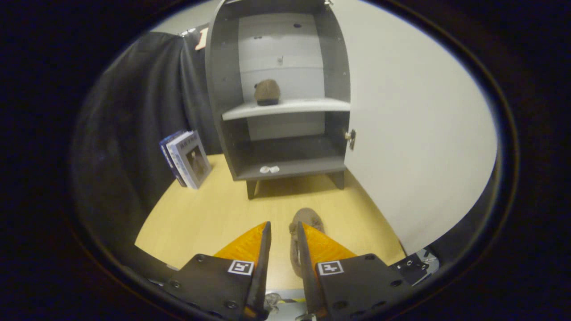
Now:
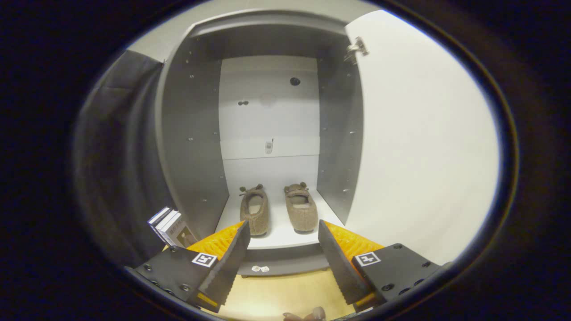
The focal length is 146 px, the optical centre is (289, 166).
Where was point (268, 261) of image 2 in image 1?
[278, 161]
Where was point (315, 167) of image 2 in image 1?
[320, 79]
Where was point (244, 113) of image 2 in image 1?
[259, 43]
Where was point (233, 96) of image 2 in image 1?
[249, 35]
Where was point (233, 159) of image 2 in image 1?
[249, 74]
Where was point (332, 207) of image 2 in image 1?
[337, 100]
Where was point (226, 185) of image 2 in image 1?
[241, 94]
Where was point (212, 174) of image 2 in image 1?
[232, 76]
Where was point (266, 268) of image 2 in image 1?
[276, 168]
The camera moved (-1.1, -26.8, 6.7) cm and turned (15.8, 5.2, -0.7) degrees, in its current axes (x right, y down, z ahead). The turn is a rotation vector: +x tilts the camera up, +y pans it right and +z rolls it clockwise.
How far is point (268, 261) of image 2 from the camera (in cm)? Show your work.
Match in image 1: (278, 161)
Lens distortion: too large to triangulate
Depth by eye ≈ 40.7 cm
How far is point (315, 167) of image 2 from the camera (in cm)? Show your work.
Match in image 1: (320, 79)
Lens distortion: too large to triangulate
Depth by eye ≈ 54.1 cm
